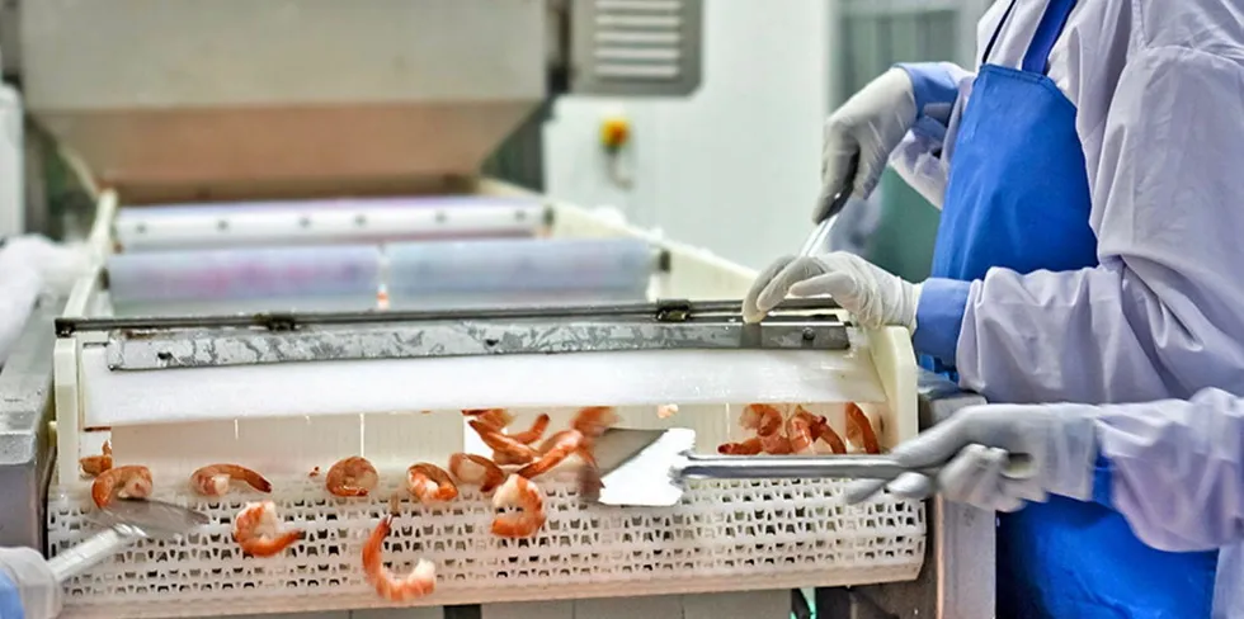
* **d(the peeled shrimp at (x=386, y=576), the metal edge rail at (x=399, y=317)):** 27 centimeters
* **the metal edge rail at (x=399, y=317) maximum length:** 68 centimeters
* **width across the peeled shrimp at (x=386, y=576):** 5 centimeters
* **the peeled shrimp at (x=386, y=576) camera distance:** 171 centimeters
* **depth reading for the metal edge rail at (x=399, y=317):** 189 centimeters
